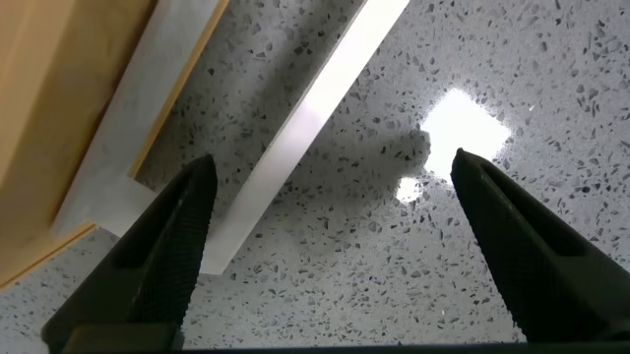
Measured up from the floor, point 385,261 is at 0 cm.
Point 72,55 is 7 cm above the floor.
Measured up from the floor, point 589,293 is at 9 cm.
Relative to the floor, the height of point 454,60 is 0 cm.
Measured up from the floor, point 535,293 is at 8 cm.
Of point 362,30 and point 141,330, point 141,330 is higher.
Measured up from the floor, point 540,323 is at 8 cm.
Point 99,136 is 6 cm above the floor.
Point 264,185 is 4 cm above the floor.
